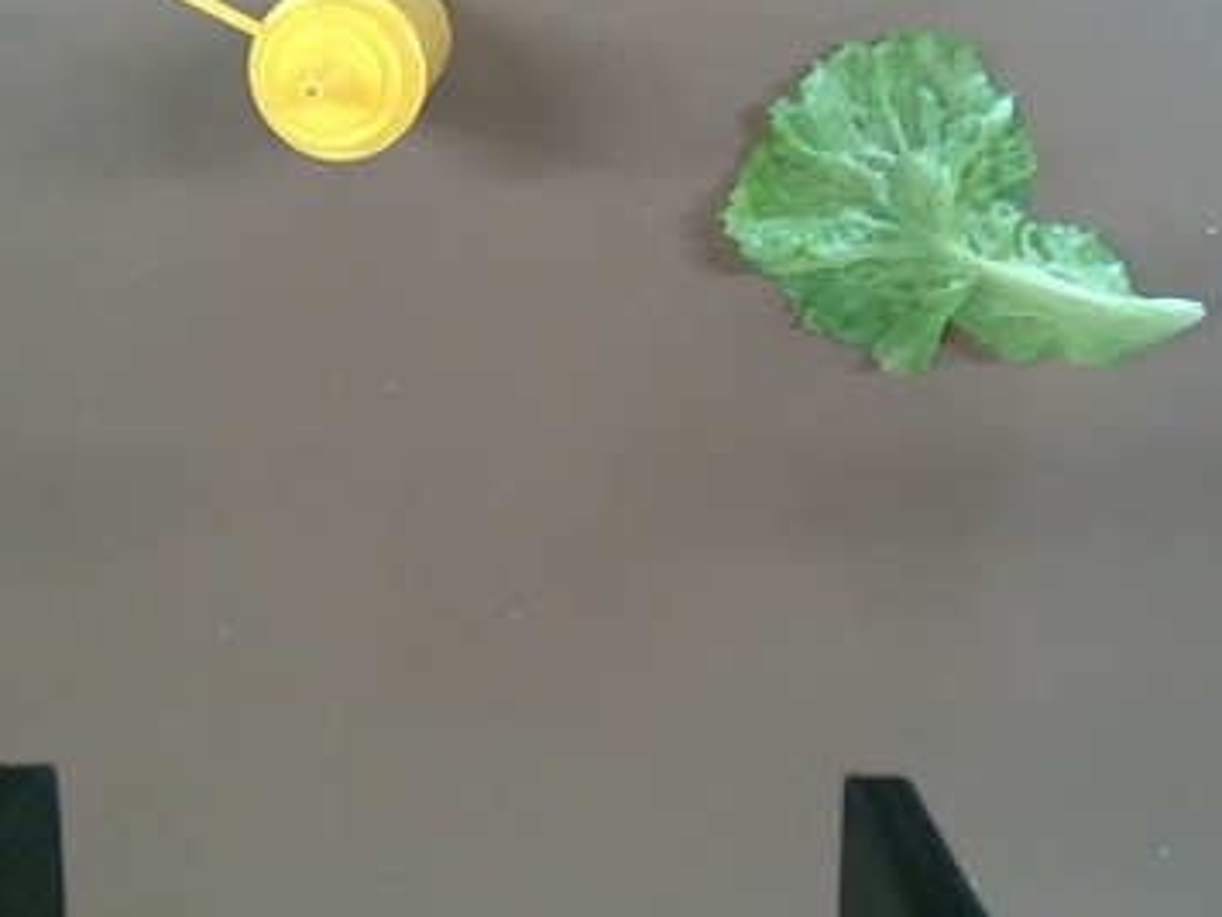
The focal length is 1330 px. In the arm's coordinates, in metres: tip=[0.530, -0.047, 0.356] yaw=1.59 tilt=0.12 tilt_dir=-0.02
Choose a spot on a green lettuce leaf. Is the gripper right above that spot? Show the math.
Green lettuce leaf: at (880, 197)
Going straight down, the gripper lands at: (517, 257)
Error right in the picture ≈ 0.134 m
Error up in the picture ≈ 0.024 m
Picture right, in the arm's axes = (cos(yaw), sin(yaw)) = (cos(1.59), sin(1.59)) = (-0.019, 1.000)
Picture up, in the arm's axes = (-sin(yaw), cos(yaw)) = (-1.000, -0.019)
Move = error right × picture right + error up × picture up = 0.134 × (-0.019, 1.000) + 0.024 × (-1.000, -0.019) = (-0.027, 0.134) m
Goal = tip + move = (0.530, -0.047) + (-0.027, 0.134) = (0.503, 0.087) m
Distance to move = √((-0.027)² + 0.134²) = 0.137 m
Lined up (within 0.02 m)? 0.137 ≥ 0.02, so no
